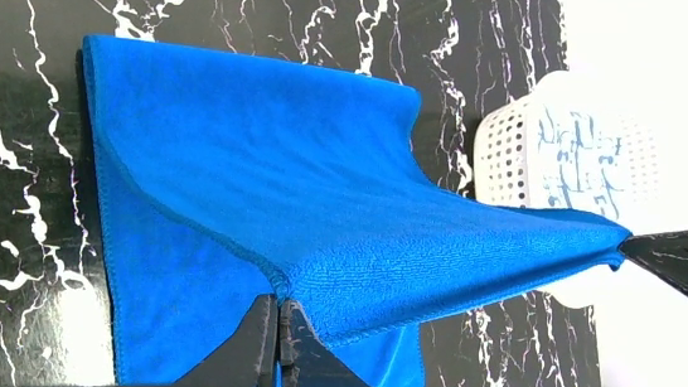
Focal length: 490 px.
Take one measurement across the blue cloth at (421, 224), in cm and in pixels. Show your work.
Real size ≈ 35.1 cm
Endpoints: (101, 208), (626, 235)
Size in pixels = √((626 - 101)² + (235 - 208)²) = 526 px
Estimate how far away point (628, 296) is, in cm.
71.8
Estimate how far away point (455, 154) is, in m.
0.53
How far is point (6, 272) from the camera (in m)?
0.29
